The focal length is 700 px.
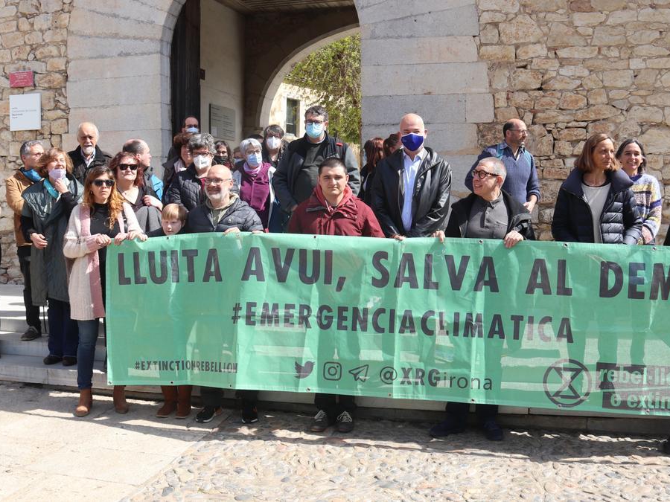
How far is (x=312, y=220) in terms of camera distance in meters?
4.46

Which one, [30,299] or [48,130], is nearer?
[30,299]

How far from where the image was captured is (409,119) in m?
4.86

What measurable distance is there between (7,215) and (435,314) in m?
6.94

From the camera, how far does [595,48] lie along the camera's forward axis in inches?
273

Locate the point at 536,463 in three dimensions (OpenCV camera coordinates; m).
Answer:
(1.11, 1.17, 3.84)

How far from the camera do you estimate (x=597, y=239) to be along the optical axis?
14.6ft

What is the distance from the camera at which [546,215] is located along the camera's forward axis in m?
7.17

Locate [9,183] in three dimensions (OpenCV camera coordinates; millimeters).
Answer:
(-2722, -566, 5833)

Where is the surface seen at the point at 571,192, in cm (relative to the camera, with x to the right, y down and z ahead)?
(152, -37, 448)

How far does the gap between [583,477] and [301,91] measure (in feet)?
65.0

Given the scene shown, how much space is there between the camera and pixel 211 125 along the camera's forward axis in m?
11.8

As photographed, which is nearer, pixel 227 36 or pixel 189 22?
pixel 189 22

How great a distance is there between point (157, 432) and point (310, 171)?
7.62 ft

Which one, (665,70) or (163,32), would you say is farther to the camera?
(163,32)

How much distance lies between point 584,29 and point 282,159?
350 centimetres

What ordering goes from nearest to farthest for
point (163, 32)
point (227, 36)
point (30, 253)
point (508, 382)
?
point (508, 382) < point (30, 253) < point (163, 32) < point (227, 36)

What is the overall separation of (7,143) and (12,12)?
5.36 feet

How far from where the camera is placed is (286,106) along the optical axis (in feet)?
74.6

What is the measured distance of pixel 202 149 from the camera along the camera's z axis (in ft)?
17.6

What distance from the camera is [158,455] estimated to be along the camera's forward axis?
3956 mm

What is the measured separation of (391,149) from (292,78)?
49.1 ft

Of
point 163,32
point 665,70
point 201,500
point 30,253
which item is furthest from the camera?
point 163,32
